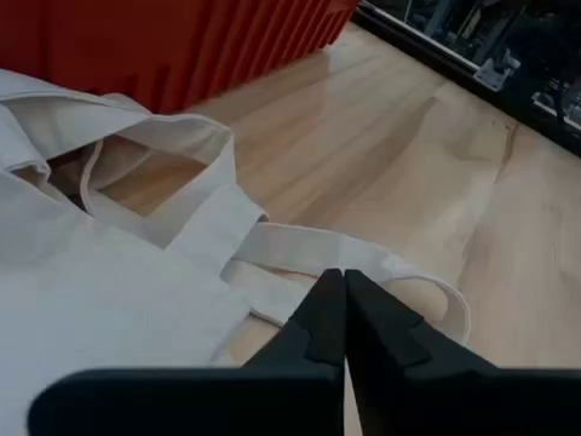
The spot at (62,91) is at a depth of 0.208m.
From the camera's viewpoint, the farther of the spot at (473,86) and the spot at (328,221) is the spot at (473,86).
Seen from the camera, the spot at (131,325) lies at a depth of 0.172m.
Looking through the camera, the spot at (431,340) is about 0.065m away.
